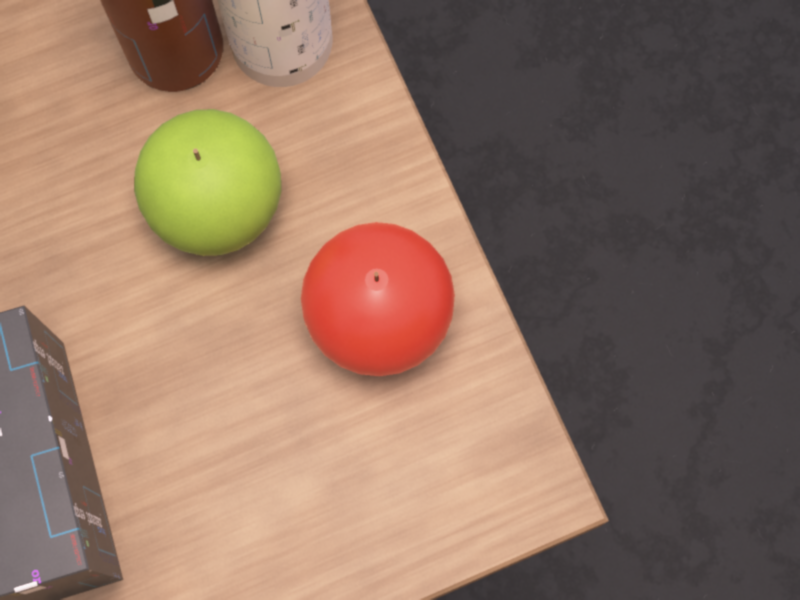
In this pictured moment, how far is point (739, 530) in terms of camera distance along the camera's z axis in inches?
55.88

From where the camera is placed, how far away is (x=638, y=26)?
1571mm

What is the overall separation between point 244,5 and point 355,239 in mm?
125

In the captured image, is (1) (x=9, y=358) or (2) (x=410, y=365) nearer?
(1) (x=9, y=358)

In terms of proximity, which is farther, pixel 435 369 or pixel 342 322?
pixel 435 369

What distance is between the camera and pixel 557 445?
26.91 inches

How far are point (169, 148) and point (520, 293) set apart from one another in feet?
2.85

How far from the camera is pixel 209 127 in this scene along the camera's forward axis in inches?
25.95

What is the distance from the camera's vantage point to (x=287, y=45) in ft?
2.26

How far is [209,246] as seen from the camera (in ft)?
2.19

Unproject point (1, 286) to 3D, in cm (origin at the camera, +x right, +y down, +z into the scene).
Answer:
(-20.9, -0.7, 70.6)

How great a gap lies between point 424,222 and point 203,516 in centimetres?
19.1

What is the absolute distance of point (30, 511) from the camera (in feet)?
1.96

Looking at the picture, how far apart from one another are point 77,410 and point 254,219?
13.2 cm

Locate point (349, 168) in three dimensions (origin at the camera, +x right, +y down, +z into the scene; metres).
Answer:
(-0.027, -0.071, 0.723)

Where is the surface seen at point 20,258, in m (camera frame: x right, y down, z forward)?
(-0.200, -0.022, 0.710)

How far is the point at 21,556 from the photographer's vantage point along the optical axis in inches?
23.34

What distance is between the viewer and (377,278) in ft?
2.06

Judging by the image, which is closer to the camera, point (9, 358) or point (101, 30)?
point (9, 358)

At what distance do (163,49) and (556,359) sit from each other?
0.86 metres

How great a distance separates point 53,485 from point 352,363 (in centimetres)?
15.0

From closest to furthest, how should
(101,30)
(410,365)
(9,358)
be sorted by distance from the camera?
(9,358) → (410,365) → (101,30)

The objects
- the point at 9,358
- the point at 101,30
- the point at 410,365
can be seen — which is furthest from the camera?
the point at 101,30
